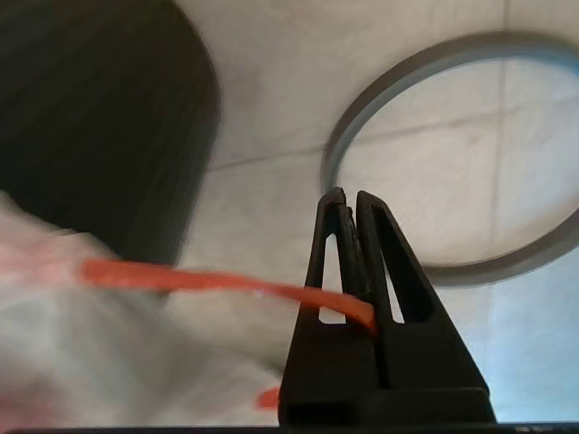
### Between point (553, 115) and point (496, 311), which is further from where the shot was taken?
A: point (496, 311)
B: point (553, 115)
A

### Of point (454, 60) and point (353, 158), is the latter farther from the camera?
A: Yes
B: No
A

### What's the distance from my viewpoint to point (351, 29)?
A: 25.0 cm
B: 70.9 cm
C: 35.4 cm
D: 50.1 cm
A

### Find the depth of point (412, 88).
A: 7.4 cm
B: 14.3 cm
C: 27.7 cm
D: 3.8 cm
C

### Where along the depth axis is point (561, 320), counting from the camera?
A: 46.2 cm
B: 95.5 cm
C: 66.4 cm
A

